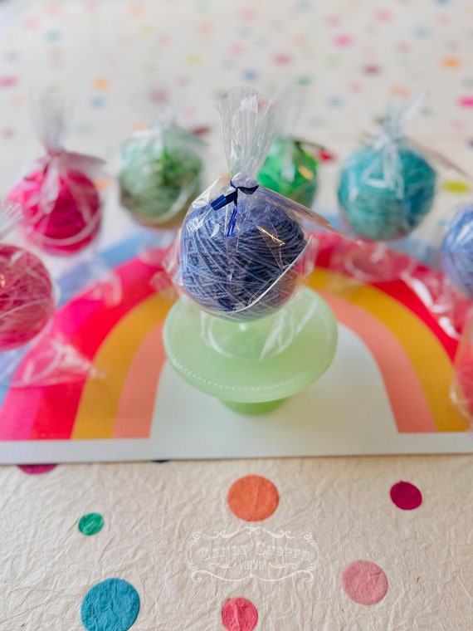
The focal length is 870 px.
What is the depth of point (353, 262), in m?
0.683
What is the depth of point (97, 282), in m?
0.670
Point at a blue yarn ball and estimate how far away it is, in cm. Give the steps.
Pixel: (241, 258)
Endpoints: (187, 291), (296, 222)
Span in the image = √((296 - 187)² + (291 - 222)²) = 129 px
Actual span ≈ 7.6 cm
Distance = focal length · actual span / span in the image = 870 · 7.6 / 129 = 51.3 cm
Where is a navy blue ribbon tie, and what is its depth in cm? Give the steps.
Pixel: (229, 200)
Endpoints: (225, 236), (240, 186)
Span in the image = √((240 - 225)² + (236 - 186)²) = 52 px
Actual span ≈ 3.0 cm
Distance = focal length · actual span / span in the image = 870 · 3.0 / 52 = 50.2 cm
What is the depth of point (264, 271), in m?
0.503
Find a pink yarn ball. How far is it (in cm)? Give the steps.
Pixel: (61, 212)
Endpoints: (14, 188), (98, 232)
Span in the image = √((98 - 14)² + (232 - 188)²) = 95 px
Actual span ≈ 6.7 cm
Distance = focal length · actual span / span in the image = 870 · 6.7 / 95 = 61.4 cm
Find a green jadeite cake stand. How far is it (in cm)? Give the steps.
Pixel: (253, 352)
Endpoints: (168, 357), (336, 345)
Span in the image = √((336 - 168)² + (357 - 345)²) = 168 px
Actual span ≈ 10.9 cm
Distance = focal length · actual span / span in the image = 870 · 10.9 / 168 = 56.4 cm
